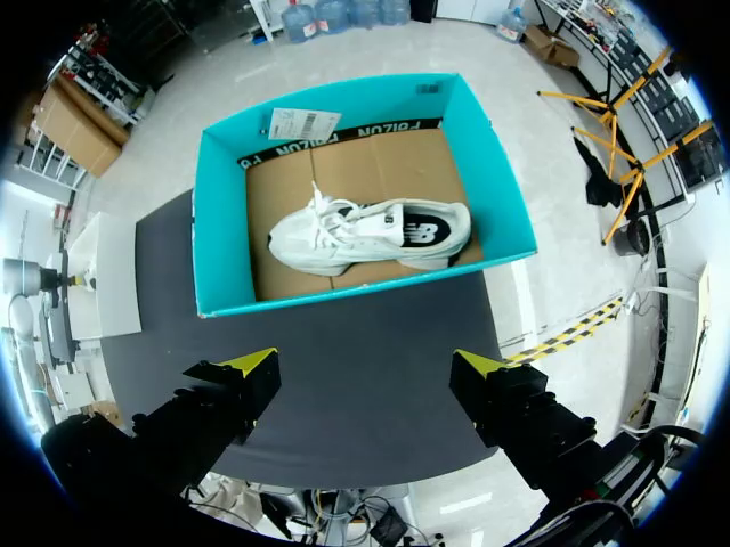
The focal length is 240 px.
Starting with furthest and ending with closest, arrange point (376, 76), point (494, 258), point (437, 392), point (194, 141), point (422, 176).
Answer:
point (194, 141) > point (422, 176) > point (437, 392) > point (494, 258) > point (376, 76)

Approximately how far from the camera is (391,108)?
33.1 centimetres

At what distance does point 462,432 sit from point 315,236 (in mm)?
423

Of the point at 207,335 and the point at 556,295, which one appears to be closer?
the point at 556,295

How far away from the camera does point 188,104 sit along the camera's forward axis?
0.524 meters

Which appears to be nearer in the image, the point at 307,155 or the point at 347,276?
the point at 347,276

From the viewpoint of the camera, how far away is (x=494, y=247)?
32.1 centimetres

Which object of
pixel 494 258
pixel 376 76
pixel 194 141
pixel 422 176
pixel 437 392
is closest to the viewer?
pixel 376 76

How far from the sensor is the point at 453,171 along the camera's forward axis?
1.263 ft

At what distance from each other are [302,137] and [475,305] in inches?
16.16

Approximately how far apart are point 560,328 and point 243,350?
0.614 meters

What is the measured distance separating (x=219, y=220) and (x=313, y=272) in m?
0.167

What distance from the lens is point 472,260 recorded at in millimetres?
364

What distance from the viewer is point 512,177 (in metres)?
0.232

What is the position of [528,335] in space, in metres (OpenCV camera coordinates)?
(0.301, 0.125, 0.360)

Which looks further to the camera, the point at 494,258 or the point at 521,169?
the point at 521,169

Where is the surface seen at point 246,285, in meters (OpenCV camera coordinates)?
(-0.194, 0.029, 0.362)

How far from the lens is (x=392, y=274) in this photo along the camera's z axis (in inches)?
14.79

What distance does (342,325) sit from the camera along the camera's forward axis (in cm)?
38.0

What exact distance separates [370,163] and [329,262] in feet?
0.657

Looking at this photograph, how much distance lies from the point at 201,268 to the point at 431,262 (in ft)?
1.026

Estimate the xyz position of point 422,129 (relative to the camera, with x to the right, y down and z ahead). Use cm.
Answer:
(10.9, -26.4, 39.7)

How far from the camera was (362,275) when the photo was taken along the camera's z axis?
0.380 metres
